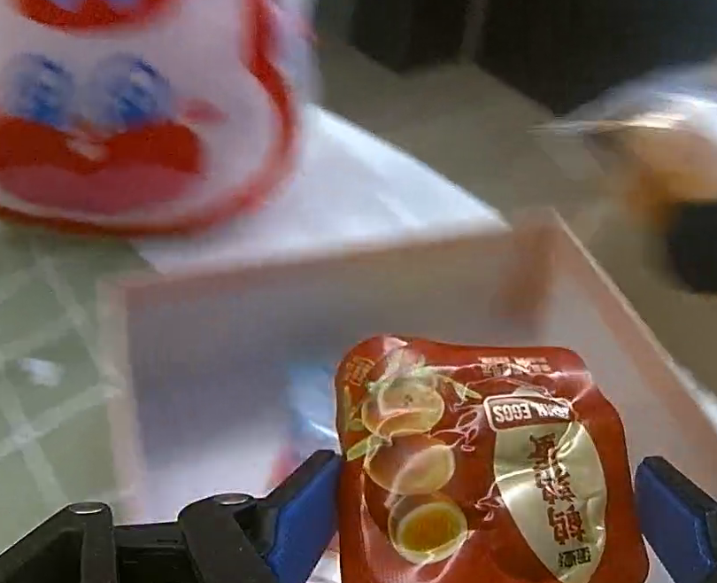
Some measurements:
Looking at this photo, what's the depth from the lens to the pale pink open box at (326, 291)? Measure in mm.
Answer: about 272 millimetres
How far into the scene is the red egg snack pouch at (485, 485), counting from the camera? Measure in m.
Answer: about 0.127 metres
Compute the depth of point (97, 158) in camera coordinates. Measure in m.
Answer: about 0.307 metres
